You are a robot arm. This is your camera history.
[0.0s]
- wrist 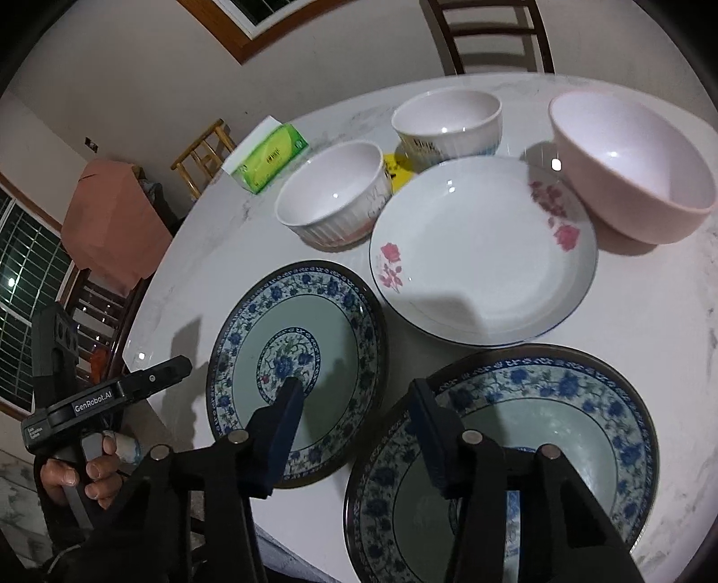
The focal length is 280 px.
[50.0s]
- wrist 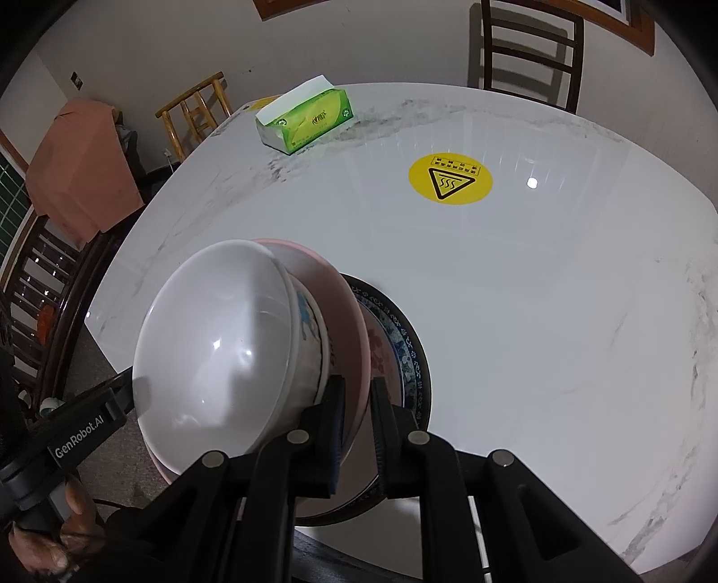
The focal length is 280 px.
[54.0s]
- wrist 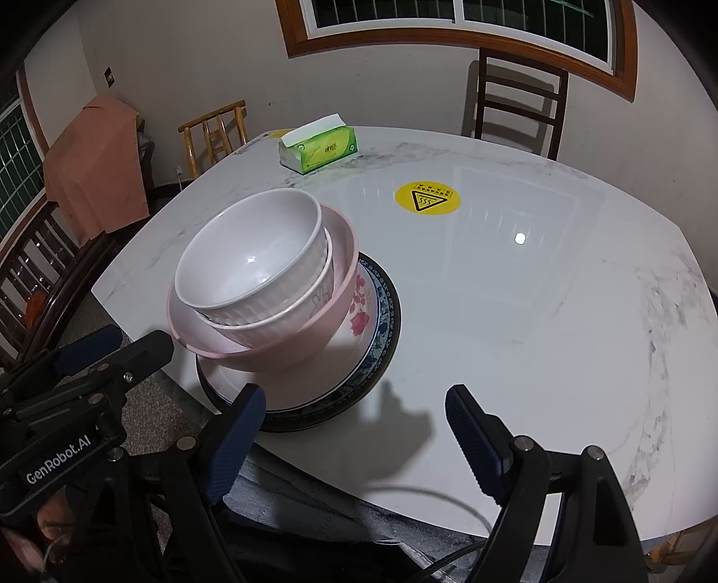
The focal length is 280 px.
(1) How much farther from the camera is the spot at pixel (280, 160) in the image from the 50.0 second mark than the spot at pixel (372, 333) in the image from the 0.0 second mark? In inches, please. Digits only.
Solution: 6.9
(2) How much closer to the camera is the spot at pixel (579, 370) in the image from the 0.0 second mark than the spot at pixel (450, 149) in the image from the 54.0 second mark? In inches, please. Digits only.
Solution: 14.6
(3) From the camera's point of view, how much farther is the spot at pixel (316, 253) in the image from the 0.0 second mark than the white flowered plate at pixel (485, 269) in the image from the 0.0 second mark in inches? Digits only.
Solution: 3.8
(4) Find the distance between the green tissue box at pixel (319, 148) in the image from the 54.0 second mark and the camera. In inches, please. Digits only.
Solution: 17.5
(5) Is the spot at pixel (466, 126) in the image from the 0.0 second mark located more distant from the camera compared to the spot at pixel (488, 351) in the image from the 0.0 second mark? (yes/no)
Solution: Yes.
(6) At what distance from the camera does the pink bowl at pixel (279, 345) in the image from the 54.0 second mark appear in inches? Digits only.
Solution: 5.7
